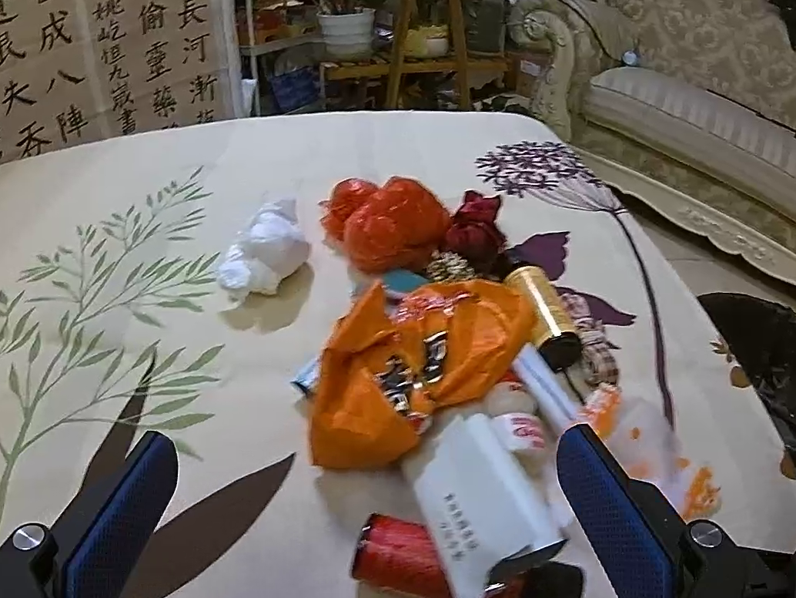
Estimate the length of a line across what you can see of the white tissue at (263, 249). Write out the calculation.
Real size ≈ 3.3 cm
Opposite edges: (243, 230), (290, 274)
Size in the image = √((290 - 243)² + (274 - 230)²) = 64 px
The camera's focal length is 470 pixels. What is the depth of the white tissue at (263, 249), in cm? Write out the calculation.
Distance from the camera = focal length × real size / size in the image = 470 × 3.3 / 64 = 24.2 cm
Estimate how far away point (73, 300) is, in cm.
24.4
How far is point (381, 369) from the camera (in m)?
0.162
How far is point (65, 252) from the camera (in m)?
0.284
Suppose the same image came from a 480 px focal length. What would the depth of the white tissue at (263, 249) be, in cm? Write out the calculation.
Distance from the camera = focal length × real size / size in the image = 480 × 3.3 / 64 = 24.8 cm
